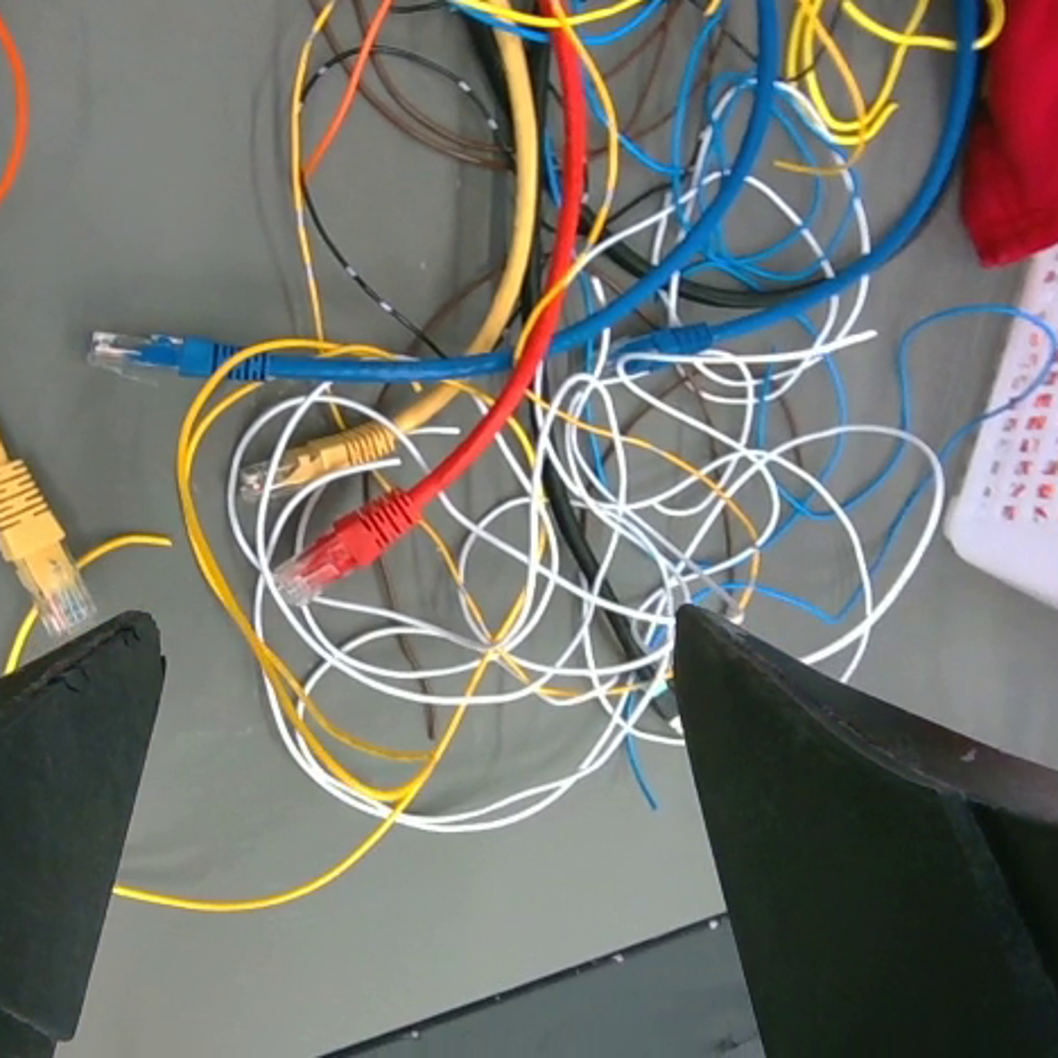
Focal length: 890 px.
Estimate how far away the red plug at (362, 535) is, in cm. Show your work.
Physical size ≈ 4.5 cm
Edges: (284, 598), (409, 498)
Apparent size = √((409 - 284)² + (598 - 498)²) = 160 px
Depth = focal length × physical size / apparent size = 890 × 4.5 / 160 = 25.0 cm
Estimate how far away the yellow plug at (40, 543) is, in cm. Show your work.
Physical size ≈ 1.4 cm
Edges: (9, 562), (62, 531)
Apparent size = √((62 - 9)² + (562 - 531)²) = 61 px
Depth = focal length × physical size / apparent size = 890 × 1.4 / 61 = 20.4 cm
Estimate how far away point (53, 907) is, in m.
0.11
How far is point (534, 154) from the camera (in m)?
0.26
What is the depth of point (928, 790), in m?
0.07
